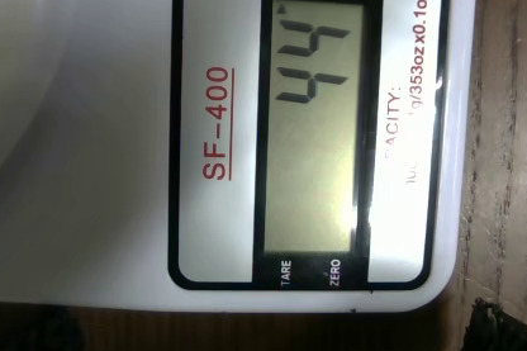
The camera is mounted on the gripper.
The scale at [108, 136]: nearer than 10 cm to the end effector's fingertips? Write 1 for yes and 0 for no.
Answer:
1
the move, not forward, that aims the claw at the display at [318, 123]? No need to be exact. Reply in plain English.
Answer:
You'd go 1 cm right and 5 cm up.
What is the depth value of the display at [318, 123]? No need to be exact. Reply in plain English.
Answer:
About 9 cm from the camera.
